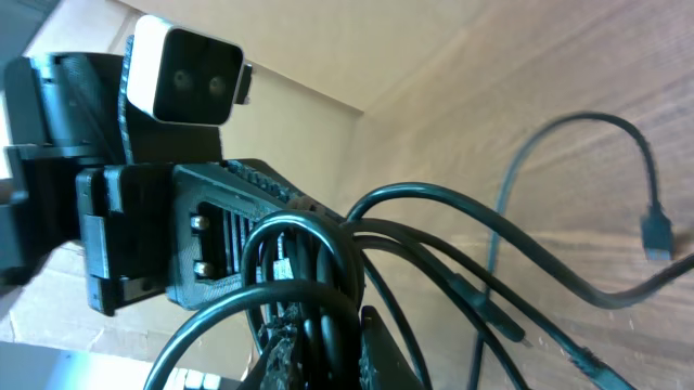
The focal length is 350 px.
Prompt: Tell me the distance between the camera and the small plug at (656, 225). (in centimeters)
Response: 23.8

Prompt: Tell me the sideways distance I'd have to cover to line up with the small plug at (656, 225). (in centimeters)
Response: 21.2 right

